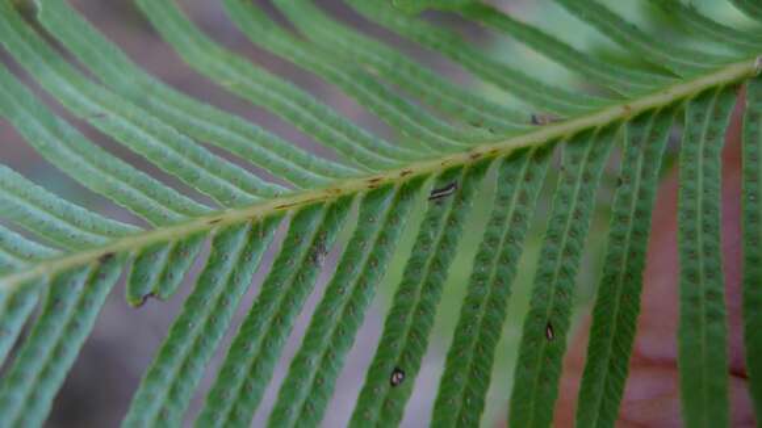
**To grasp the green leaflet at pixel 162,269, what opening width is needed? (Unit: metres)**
0.007 m wide.

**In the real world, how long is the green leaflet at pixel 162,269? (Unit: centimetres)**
Roughly 1.3 cm.

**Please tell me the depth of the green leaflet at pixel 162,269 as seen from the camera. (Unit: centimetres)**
The camera is 15.4 cm from the green leaflet at pixel 162,269.

